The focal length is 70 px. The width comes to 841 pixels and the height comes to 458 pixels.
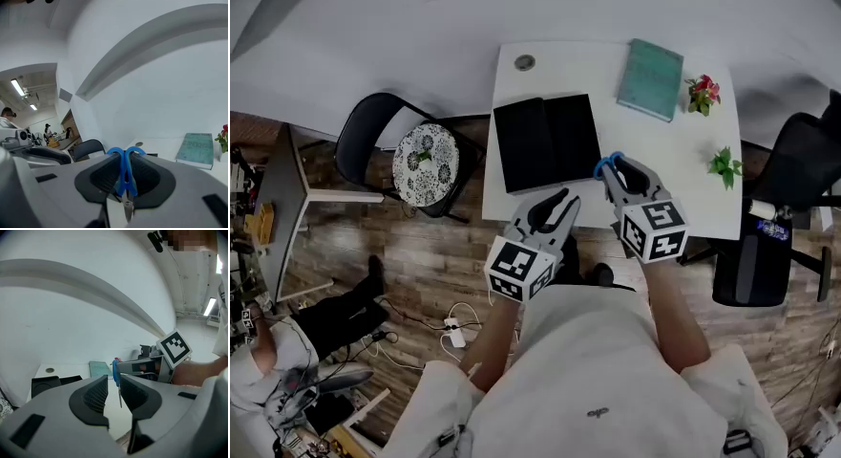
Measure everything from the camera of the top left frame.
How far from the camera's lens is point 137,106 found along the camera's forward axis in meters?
0.55

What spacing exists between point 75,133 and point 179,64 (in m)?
3.09

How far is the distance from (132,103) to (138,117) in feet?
0.39

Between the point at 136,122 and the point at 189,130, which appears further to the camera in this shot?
the point at 136,122

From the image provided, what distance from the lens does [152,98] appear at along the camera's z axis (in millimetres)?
457

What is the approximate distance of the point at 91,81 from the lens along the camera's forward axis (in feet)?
2.68

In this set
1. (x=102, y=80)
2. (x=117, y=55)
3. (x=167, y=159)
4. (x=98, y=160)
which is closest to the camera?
(x=98, y=160)

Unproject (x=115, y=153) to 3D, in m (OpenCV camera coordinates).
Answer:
(0.001, 0.059, 0.102)

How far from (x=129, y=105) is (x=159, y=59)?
0.40m

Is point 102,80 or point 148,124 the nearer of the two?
point 148,124

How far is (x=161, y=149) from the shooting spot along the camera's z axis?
0.36m

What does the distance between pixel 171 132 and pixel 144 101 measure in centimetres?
30.3

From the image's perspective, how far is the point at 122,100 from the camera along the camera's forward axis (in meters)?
0.64

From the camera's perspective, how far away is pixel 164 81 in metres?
0.37

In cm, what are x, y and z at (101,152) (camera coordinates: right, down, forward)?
(-19.2, 56.6, 104.1)

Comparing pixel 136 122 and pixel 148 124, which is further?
pixel 136 122

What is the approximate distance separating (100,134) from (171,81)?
3.624 ft

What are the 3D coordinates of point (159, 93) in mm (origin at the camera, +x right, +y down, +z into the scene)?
(290, -135, 413)

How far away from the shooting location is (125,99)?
0.62 metres

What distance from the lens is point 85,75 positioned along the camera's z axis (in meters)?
0.68

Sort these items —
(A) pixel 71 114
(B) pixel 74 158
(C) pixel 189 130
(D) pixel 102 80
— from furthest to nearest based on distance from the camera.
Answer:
(A) pixel 71 114 > (B) pixel 74 158 > (D) pixel 102 80 > (C) pixel 189 130

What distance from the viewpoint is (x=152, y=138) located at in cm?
53.1

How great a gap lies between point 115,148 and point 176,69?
0.51 m
